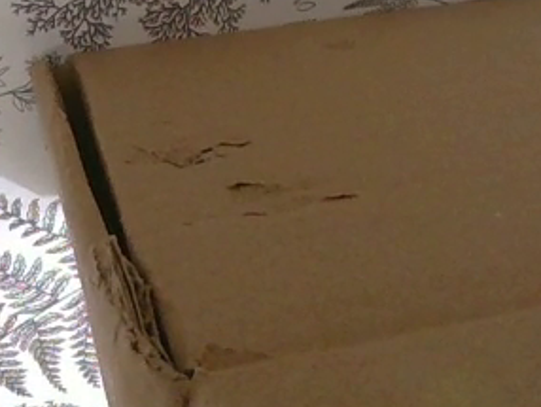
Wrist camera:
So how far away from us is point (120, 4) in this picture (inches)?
8.6 inches
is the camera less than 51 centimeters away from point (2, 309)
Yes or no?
yes
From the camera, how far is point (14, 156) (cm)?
22.7 centimeters
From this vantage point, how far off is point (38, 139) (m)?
0.227 meters
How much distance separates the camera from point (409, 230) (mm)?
119 millimeters
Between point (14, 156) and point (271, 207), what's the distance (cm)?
12.9 centimeters
